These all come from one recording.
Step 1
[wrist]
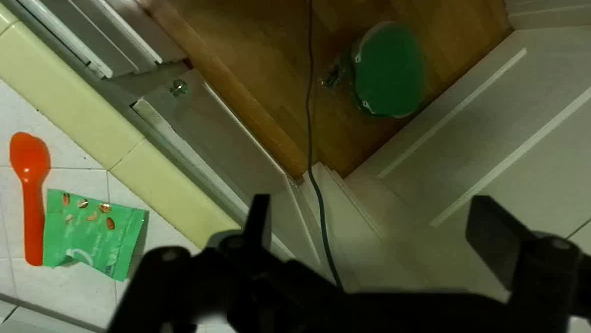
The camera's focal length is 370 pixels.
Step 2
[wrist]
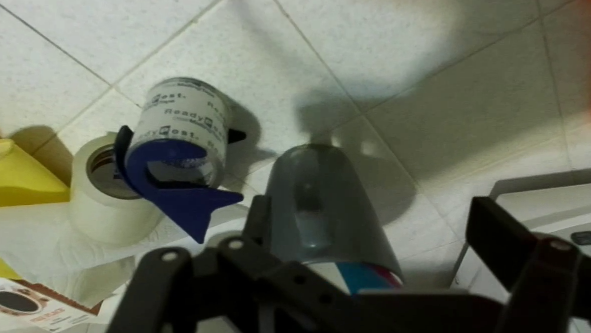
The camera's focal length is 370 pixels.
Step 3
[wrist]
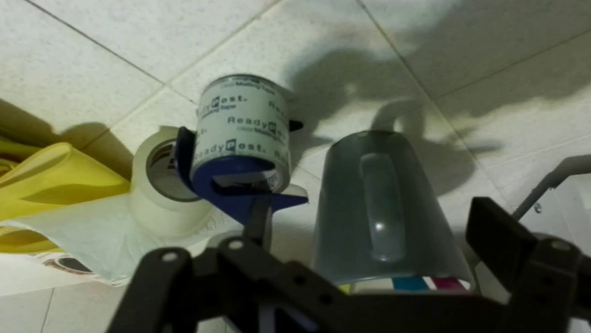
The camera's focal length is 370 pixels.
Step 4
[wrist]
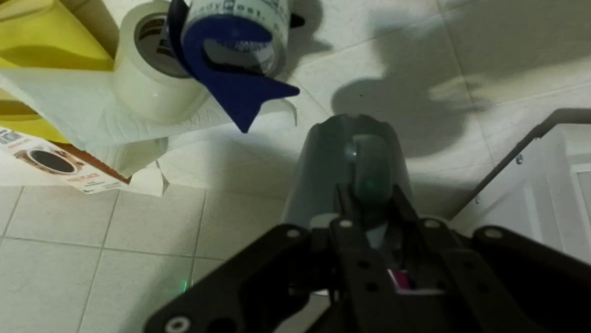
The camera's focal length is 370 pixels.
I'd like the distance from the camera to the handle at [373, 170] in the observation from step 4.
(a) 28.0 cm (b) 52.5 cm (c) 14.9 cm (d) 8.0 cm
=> c
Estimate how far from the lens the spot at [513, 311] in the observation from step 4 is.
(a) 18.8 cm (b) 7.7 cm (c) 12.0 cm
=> b
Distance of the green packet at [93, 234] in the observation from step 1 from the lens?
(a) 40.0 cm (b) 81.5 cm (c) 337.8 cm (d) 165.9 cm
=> a
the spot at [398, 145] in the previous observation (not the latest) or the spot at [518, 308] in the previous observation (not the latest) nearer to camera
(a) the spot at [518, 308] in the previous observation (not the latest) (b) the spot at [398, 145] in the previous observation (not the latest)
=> a
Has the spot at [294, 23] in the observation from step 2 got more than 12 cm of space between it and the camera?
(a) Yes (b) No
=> a
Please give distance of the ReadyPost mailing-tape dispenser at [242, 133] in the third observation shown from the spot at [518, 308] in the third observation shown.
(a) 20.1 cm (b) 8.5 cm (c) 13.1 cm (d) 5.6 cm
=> c
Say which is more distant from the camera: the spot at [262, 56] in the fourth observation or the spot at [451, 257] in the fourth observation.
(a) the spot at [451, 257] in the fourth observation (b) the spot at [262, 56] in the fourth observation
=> b
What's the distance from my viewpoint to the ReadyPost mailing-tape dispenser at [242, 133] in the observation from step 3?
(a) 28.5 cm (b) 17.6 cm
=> b
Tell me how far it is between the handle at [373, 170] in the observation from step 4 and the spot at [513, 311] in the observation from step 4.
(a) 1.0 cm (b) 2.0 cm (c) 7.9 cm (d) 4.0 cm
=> c
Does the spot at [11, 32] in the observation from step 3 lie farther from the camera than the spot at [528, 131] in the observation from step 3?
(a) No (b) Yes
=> a
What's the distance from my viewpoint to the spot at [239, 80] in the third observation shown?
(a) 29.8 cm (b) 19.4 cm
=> b
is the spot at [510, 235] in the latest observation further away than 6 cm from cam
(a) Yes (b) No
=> a
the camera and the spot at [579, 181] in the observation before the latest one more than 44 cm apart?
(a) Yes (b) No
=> b
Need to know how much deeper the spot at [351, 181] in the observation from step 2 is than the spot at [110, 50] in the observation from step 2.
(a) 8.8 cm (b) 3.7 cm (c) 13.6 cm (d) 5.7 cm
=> b
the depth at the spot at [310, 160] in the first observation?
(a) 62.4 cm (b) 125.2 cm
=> b
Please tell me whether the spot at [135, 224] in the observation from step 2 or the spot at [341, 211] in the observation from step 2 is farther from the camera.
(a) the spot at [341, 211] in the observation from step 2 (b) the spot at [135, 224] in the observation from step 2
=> b
